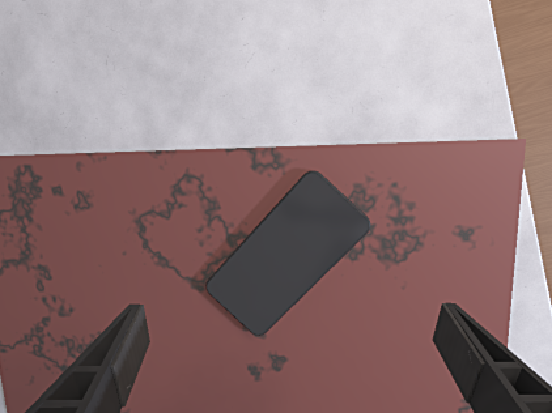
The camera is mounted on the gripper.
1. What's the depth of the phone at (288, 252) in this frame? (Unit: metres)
0.304
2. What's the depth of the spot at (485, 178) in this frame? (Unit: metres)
0.279
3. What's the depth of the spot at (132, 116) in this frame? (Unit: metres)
0.321
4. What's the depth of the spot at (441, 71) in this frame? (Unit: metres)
0.276
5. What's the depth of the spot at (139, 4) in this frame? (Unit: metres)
0.307
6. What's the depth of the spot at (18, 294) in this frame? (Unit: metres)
0.364
